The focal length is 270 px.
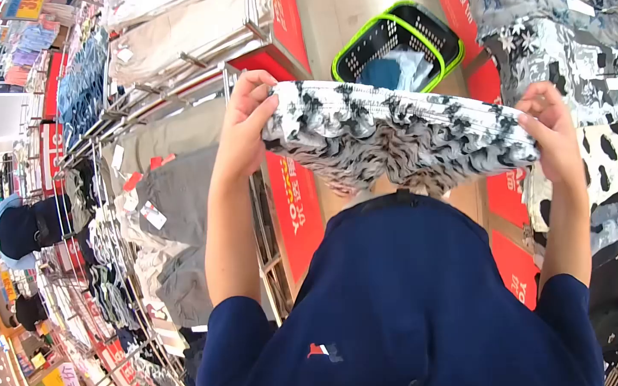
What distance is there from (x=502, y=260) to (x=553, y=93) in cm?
124.4

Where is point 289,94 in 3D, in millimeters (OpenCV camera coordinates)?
(-25, -114, 294)

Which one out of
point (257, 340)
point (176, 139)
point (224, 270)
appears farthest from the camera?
point (176, 139)

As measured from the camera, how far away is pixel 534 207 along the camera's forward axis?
1.786 ft

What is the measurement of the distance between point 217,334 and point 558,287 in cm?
43.5

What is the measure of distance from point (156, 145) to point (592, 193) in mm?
1420

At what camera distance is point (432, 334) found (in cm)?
18.8

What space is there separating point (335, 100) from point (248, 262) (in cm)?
25.0

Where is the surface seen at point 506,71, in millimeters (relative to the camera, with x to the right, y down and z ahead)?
(573, -378, 561)

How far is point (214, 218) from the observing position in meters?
0.333

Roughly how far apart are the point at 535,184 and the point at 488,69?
2.051 feet

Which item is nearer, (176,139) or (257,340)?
(257,340)

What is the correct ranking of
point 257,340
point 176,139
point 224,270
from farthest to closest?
point 176,139 > point 224,270 > point 257,340

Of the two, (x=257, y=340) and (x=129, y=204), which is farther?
(x=129, y=204)

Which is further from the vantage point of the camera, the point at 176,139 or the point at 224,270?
the point at 176,139

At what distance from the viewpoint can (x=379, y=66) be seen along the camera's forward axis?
3.941 feet

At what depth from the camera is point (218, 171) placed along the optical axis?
1.038 ft

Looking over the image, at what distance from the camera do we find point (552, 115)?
7.82 inches

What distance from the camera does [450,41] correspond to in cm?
87.3

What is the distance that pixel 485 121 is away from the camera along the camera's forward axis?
244 mm

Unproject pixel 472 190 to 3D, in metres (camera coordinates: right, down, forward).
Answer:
(0.938, -0.021, 1.319)

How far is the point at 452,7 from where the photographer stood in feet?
3.016

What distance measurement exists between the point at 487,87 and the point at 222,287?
1.227m
